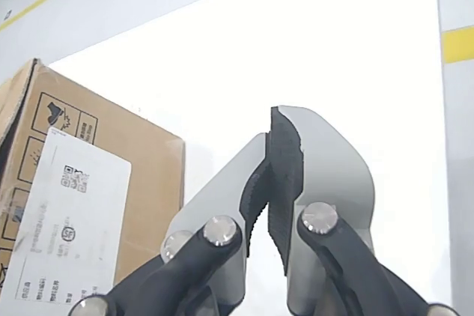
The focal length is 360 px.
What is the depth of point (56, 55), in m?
2.35
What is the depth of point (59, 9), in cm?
265.8
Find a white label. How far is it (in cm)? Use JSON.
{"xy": [70, 231], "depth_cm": 24.7}
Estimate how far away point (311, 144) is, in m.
0.10
